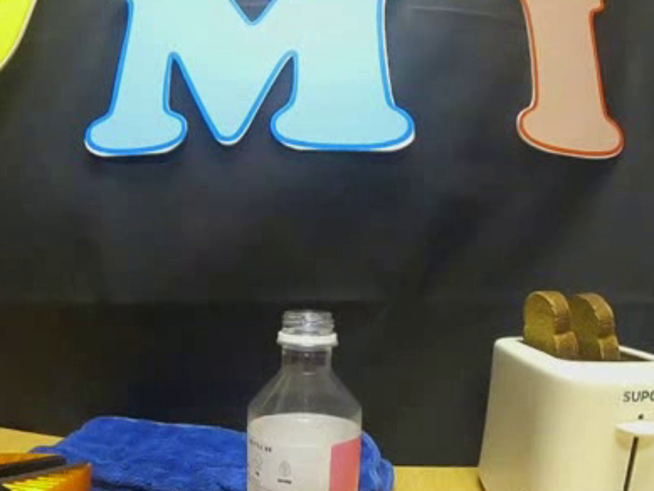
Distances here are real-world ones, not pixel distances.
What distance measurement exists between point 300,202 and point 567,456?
37.8cm

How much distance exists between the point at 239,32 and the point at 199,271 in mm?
318

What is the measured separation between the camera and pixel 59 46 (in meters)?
0.58

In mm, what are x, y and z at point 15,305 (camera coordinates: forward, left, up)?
(555, 365, -68)

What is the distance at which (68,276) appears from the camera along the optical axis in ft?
1.82

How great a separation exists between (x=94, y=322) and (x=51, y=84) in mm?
334

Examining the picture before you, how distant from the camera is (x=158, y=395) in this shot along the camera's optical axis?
0.55 m

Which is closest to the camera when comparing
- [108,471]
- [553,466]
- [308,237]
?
[553,466]

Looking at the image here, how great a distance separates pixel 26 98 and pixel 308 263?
16.54 inches

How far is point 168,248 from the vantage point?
556 millimetres

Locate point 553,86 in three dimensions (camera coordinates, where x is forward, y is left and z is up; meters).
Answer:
(0.599, -0.278, 0.230)

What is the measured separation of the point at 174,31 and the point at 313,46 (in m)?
0.17

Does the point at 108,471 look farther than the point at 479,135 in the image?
No

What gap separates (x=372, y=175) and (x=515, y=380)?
286 millimetres

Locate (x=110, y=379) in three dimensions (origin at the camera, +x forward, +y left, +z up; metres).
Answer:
(0.549, 0.243, -0.165)

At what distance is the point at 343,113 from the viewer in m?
0.57

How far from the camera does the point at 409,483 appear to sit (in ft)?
1.55

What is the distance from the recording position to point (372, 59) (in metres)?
0.58

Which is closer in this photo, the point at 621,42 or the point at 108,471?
the point at 108,471

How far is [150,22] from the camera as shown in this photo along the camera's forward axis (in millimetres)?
578

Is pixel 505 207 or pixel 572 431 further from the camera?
pixel 505 207

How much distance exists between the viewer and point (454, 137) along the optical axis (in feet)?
1.91

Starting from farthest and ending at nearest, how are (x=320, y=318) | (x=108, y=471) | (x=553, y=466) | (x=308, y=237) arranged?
(x=308, y=237) > (x=108, y=471) > (x=553, y=466) > (x=320, y=318)
